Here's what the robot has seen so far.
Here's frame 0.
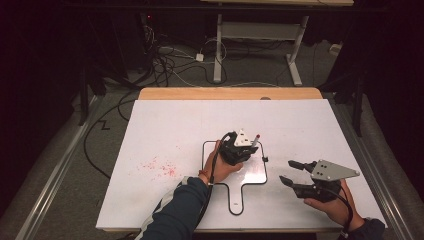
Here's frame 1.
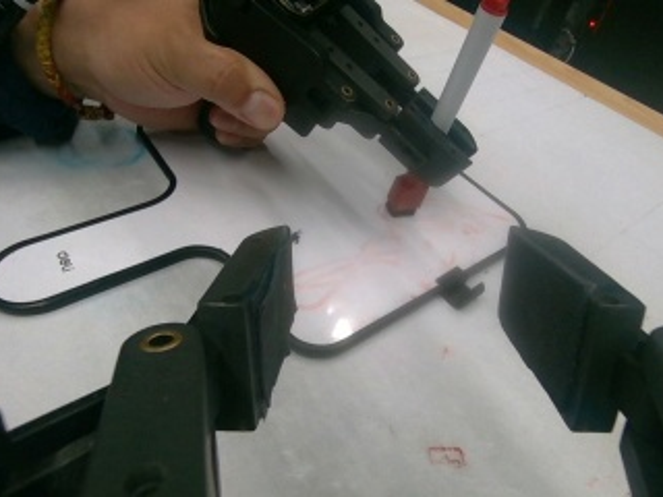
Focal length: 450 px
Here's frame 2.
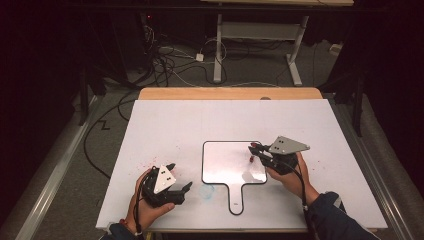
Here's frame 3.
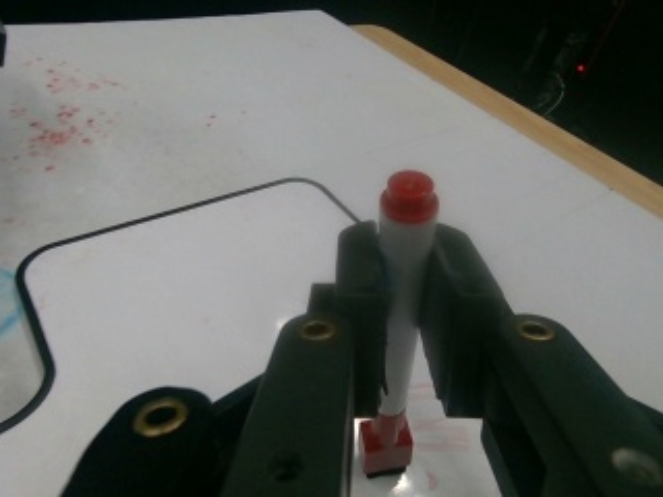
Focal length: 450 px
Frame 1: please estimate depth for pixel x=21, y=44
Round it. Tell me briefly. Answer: About 23 cm from the camera.
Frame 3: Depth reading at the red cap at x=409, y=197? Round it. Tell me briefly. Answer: It's roughly 8 cm from the lens.
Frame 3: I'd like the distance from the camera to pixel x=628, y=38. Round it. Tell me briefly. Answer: Around 147 cm.
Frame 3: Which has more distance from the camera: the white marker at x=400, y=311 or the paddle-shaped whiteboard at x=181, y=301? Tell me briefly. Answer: The paddle-shaped whiteboard is more distant.
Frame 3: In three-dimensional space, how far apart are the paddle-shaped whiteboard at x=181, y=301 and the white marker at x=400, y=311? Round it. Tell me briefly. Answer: Looks like 13 cm.
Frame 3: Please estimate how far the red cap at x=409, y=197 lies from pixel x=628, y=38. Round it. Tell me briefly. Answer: About 186 cm apart.
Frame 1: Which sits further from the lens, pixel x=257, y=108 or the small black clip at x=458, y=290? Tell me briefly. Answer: The small black clip at x=458, y=290 is more distant.
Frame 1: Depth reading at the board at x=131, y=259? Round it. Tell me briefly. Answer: I'd say 21 cm.
